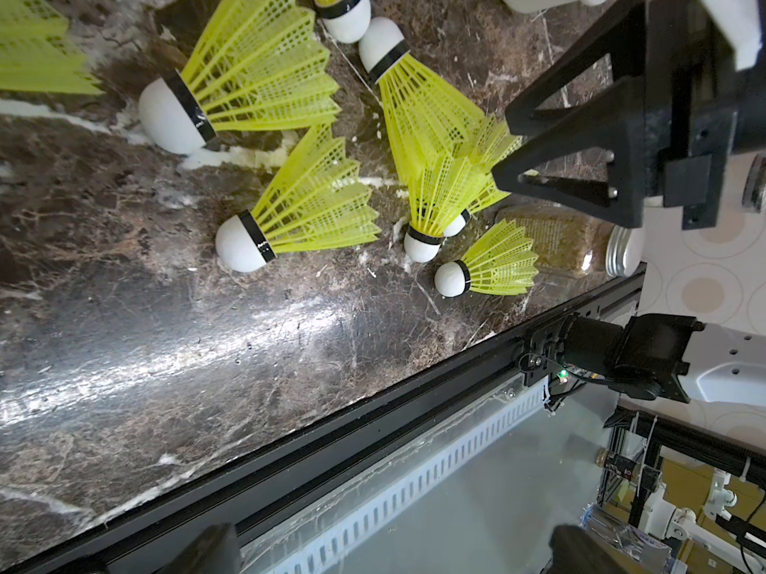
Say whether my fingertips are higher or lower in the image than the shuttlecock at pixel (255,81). lower
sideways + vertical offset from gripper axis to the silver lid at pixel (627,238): right 17.7cm / up 2.1cm
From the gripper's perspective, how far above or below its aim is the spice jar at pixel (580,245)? up 1.1cm
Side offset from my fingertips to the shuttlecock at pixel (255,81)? left 5.6cm
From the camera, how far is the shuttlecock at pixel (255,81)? 15.2cm
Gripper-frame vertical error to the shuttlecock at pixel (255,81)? up 10.5cm
